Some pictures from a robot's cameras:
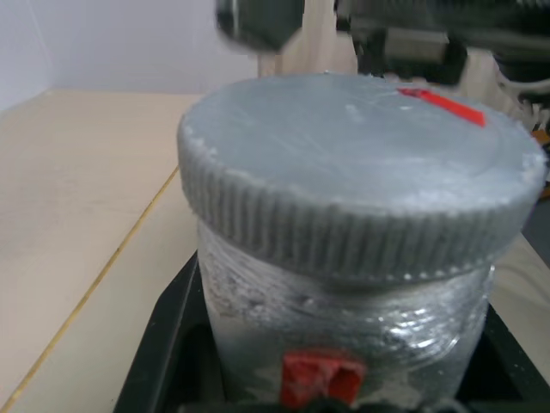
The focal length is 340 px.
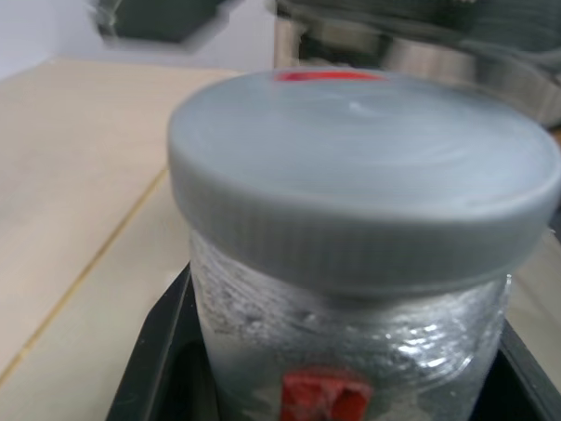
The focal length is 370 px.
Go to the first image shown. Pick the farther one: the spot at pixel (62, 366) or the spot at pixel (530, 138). the spot at pixel (62, 366)
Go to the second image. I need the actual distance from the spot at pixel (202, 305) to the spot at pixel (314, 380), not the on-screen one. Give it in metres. 0.025 m
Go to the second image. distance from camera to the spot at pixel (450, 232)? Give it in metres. 0.080 m
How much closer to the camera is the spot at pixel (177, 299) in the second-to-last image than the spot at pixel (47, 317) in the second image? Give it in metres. 0.183 m
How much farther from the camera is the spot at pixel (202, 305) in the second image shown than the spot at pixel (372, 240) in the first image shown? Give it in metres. 0.020 m
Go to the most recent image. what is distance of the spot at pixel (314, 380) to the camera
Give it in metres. 0.060 m
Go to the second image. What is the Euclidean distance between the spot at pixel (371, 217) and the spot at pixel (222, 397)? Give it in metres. 0.043 m
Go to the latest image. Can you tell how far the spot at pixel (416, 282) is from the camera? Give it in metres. 0.072 m
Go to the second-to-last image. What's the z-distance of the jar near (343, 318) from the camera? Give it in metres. 0.059 m
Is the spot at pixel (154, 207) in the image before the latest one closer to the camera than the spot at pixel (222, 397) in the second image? no
